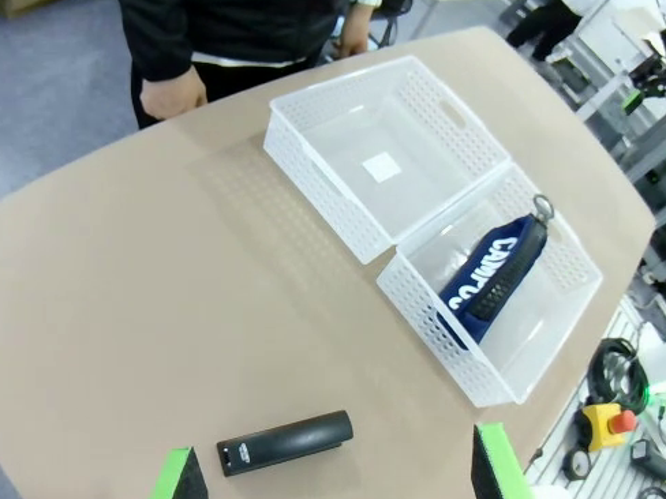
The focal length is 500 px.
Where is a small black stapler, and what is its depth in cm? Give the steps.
Pixel: (284, 442)
Edge pixels: (221, 460), (351, 425)
Apparent size = √((351 − 221)² + (460 − 425)²) = 135 px
Actual size ≈ 12.0 cm
Distance from the camera = focal length × actual size ÷ apparent size = 500 × 12.0 ÷ 135 = 44.4 cm
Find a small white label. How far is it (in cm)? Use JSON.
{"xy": [381, 169], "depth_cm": 63.8}
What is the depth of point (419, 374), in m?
0.535
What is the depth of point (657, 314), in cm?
208.7
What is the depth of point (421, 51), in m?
0.805
